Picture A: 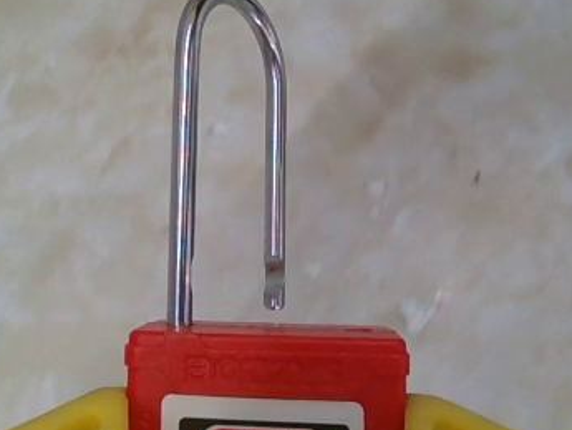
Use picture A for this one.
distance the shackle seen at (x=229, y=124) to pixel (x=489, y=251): 12.3cm
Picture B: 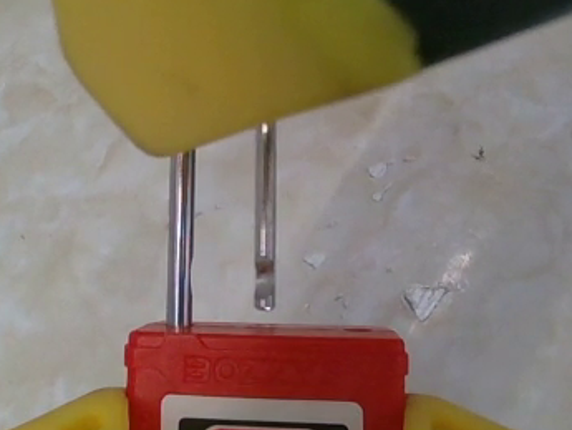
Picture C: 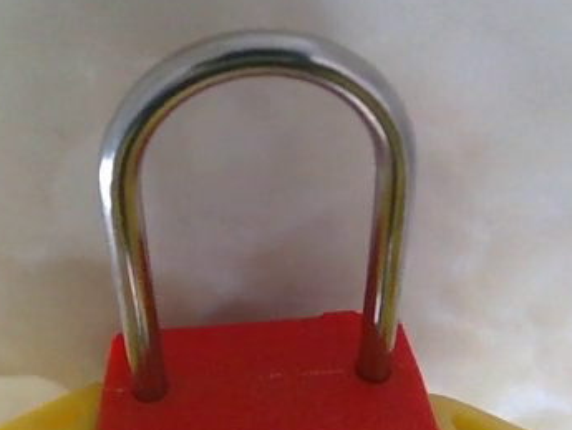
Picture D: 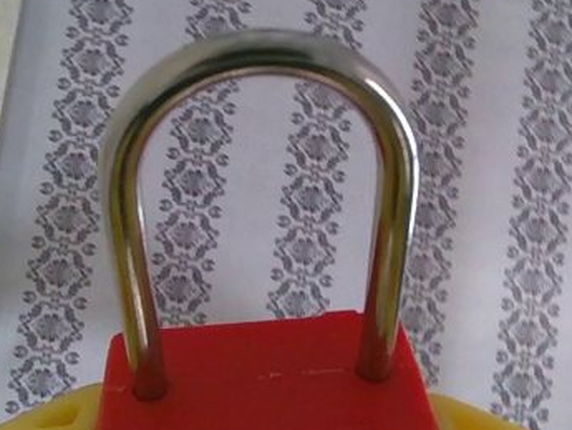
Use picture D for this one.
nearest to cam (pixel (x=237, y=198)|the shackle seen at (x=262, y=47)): The shackle seen at (x=262, y=47)
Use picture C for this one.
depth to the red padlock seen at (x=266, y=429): 7.2cm
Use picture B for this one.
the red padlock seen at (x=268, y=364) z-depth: 8.8cm
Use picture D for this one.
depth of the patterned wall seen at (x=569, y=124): 78.3cm
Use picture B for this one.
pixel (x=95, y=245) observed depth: 25.7cm
